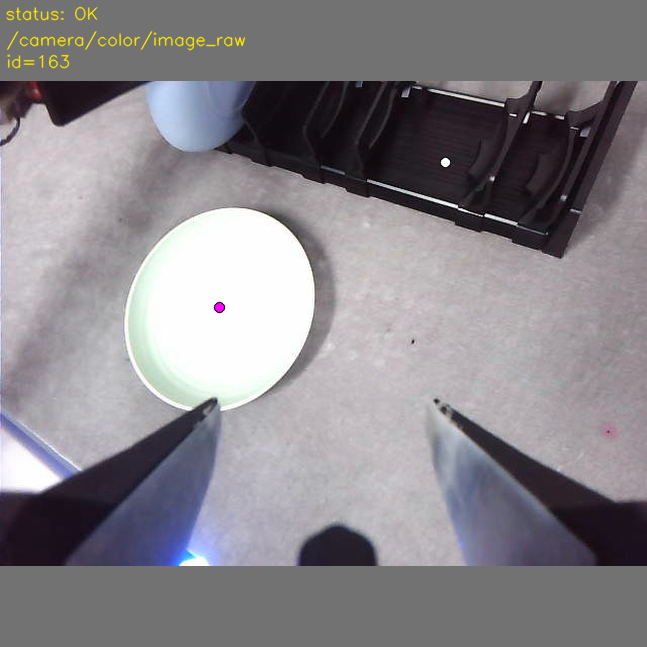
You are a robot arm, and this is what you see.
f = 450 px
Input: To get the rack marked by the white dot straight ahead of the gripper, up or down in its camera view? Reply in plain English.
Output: In the wrist camera image, pointing straight at the rack marked by the white dot requires the gripper to move up.
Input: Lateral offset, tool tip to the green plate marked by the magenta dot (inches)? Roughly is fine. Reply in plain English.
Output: The TCP must translate sideways to align with the green plate marked by the magenta dot, by 4in left.
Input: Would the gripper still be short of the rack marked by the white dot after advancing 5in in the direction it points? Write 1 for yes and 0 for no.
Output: 1
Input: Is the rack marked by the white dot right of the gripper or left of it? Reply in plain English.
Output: Horizontally, the rack marked by the white dot is offset from the gripper to the right.
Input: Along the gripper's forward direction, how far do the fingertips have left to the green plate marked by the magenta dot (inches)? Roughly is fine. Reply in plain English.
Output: Depth-wise, along the approach, the green plate marked by the magenta dot lies in front of the fingers by 12in.
